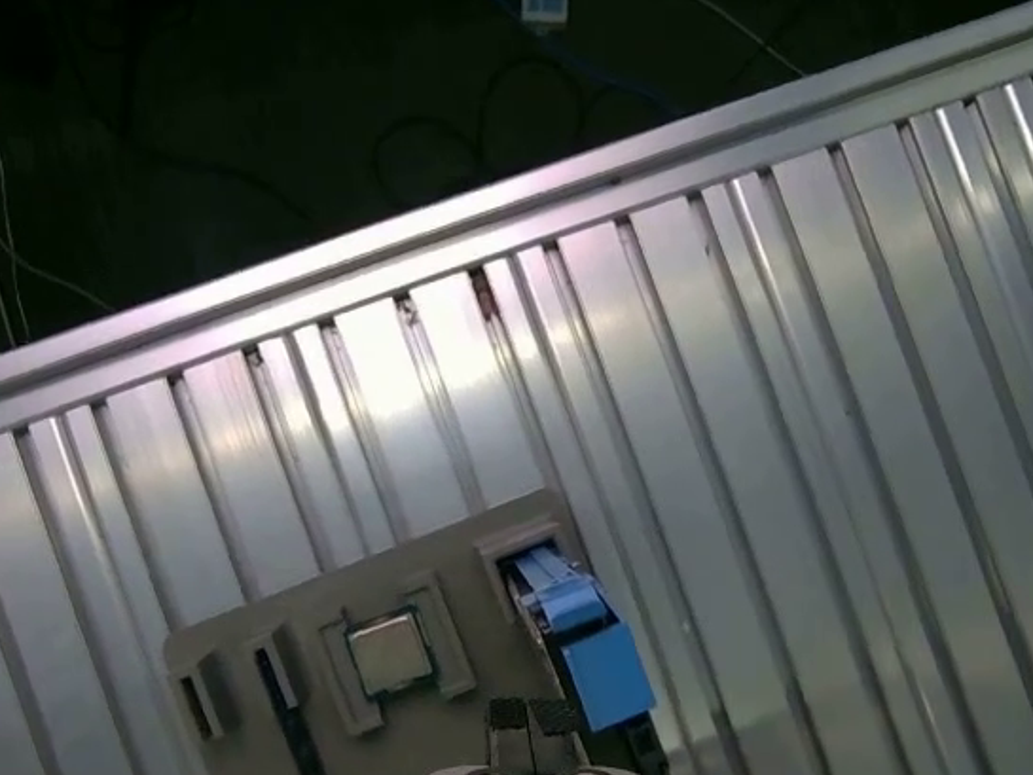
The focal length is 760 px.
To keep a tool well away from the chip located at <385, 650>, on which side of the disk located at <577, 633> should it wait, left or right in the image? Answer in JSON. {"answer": "right"}
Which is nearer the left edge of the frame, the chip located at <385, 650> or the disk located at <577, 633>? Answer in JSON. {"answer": "the chip"}
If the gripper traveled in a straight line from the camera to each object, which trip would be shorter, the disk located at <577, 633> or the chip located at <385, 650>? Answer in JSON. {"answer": "the disk"}
